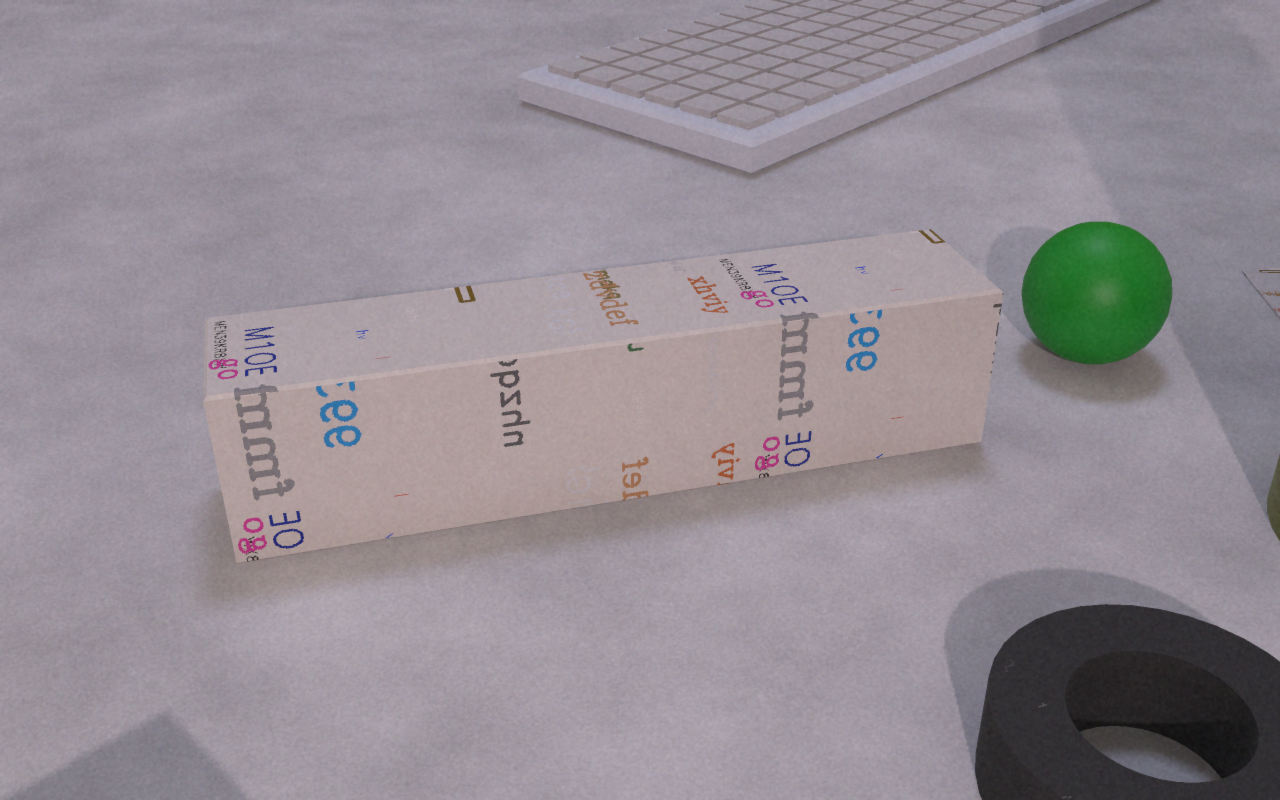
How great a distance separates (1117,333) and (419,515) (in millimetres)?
190

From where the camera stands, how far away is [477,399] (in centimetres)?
29.4

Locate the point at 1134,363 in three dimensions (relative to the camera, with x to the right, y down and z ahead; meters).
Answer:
(0.140, -0.010, 0.375)

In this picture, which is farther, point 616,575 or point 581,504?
point 581,504

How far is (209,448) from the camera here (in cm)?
34.1

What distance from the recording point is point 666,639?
277mm

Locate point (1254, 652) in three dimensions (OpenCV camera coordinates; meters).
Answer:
(0.113, 0.047, 0.244)

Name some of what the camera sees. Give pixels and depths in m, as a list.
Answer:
- box [591, 388]: 0.300 m

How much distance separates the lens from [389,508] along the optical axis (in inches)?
11.89

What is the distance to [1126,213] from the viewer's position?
46.8 cm

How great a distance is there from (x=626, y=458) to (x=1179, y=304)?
198 millimetres

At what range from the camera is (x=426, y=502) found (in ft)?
0.997

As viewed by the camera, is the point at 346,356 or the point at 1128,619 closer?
the point at 1128,619

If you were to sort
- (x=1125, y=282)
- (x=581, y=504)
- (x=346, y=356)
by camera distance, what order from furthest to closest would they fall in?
(x=1125, y=282)
(x=581, y=504)
(x=346, y=356)

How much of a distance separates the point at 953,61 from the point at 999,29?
0.179ft

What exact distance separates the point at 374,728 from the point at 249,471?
6.7 centimetres

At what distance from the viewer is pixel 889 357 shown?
0.318 m

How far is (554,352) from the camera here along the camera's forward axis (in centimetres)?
29.3
